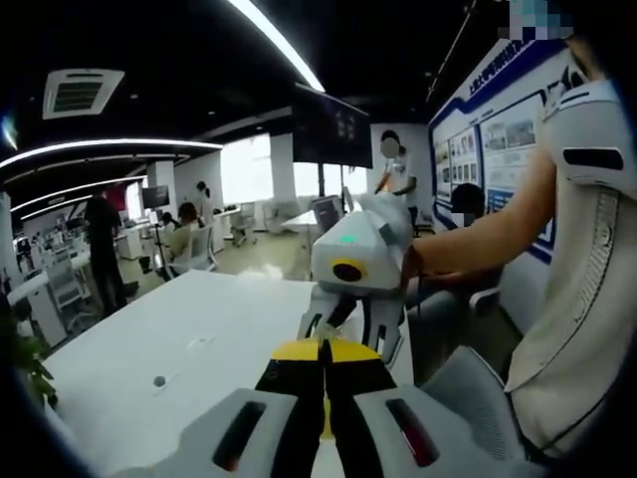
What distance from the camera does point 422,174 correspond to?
13.086ft

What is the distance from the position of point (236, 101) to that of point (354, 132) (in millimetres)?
3227

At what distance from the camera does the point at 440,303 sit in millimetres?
961

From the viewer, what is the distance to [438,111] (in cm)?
281.0

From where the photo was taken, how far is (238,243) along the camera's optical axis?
174.40 inches

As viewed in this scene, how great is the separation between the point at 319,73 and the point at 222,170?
4009 millimetres

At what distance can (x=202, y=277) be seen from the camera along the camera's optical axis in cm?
100.8

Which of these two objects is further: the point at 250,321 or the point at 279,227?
the point at 279,227

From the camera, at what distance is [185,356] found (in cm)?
44.7

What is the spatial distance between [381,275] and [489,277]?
1175mm

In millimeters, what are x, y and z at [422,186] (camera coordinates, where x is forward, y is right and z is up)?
(4043, 2133, 1127)

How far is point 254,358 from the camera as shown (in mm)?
479

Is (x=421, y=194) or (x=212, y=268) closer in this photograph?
(x=212, y=268)

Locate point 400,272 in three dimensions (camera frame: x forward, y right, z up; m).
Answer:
(0.157, 0.062, -0.026)

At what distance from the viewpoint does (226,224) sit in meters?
4.472

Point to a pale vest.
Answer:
[586, 290]

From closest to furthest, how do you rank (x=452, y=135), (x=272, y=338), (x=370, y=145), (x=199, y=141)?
(x=272, y=338)
(x=370, y=145)
(x=452, y=135)
(x=199, y=141)

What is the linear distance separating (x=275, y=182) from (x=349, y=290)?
16.814ft
